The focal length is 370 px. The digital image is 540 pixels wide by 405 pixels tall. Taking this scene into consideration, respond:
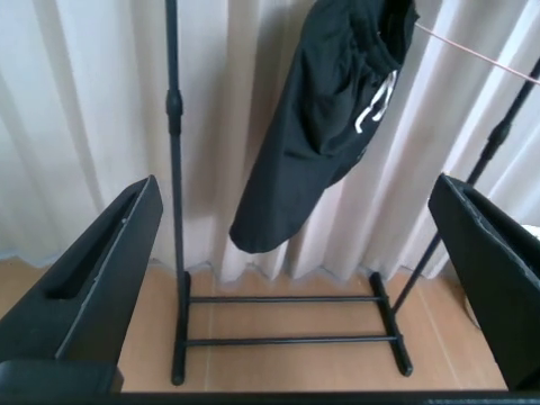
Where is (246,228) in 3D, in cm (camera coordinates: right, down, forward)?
(-4.4, 4.9, 69.3)

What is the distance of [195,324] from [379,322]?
680 millimetres

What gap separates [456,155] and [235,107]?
2.157 feet

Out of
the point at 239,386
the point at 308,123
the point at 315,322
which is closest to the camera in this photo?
the point at 308,123

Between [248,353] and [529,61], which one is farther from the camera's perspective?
[248,353]

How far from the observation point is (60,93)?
36.02 inches

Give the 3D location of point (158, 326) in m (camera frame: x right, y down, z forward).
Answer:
(-0.389, 0.431, 1.270)

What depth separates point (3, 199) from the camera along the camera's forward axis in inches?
45.64

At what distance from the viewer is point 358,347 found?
50.73 inches

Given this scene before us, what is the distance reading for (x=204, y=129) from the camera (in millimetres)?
1006

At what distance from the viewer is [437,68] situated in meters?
0.921

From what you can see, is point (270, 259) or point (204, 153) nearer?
point (204, 153)

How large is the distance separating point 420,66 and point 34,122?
0.993m

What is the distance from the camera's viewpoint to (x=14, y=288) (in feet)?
4.347

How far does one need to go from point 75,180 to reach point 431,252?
3.601 ft

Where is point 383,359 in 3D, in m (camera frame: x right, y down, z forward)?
(0.390, 0.543, 1.262)

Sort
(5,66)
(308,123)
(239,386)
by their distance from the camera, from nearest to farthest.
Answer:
(308,123) < (5,66) < (239,386)

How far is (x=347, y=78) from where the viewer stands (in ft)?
2.033

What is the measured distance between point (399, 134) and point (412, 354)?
78.7cm

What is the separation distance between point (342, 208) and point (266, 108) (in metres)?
0.478

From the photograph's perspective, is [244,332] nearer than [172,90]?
No

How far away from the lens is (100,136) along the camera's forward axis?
99.0cm

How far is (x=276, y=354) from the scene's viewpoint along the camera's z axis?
4.049 ft
